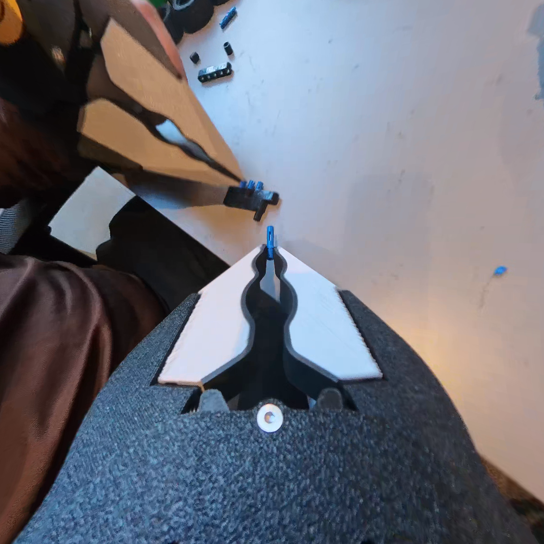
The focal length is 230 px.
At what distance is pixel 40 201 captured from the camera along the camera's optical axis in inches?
13.11

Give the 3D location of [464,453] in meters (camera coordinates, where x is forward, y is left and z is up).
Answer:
(0.050, -0.042, -0.039)

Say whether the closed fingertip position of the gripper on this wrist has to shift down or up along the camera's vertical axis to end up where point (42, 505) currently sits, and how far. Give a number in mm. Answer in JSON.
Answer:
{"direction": "down", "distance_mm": 58}

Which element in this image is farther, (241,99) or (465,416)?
(241,99)

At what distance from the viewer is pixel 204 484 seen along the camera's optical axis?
4.2 centimetres

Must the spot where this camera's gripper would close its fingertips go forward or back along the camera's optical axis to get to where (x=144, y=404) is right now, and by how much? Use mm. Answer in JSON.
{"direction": "back", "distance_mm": 95}

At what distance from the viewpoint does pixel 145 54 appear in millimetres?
127

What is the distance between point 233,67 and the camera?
0.237 meters

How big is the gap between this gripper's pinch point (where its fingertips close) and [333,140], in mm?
103

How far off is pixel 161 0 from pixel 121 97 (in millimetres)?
314

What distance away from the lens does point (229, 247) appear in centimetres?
18.8

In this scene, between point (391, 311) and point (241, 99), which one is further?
point (241, 99)

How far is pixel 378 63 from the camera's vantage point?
179 mm

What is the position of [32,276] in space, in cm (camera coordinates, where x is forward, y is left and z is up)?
(22.8, 23.9, -0.4)

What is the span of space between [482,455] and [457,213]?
0.412 ft

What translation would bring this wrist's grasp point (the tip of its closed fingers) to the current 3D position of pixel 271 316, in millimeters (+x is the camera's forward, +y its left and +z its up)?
(15, 0, -47)

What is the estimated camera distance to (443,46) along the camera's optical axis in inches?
6.43

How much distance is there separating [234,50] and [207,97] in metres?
0.059

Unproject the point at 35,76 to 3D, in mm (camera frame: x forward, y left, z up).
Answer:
(126, 131, 108)

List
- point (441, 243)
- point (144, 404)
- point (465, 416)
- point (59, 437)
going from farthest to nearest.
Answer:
point (59, 437), point (441, 243), point (465, 416), point (144, 404)

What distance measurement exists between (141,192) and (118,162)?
0.102 meters

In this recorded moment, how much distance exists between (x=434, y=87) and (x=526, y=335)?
16.7 centimetres

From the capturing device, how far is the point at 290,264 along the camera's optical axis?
0.380 ft

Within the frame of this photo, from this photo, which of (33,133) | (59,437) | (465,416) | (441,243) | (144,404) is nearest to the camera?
(144,404)

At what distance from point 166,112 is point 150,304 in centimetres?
22.2

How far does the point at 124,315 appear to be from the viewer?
0.257 metres

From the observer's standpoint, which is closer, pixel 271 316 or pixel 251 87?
pixel 271 316
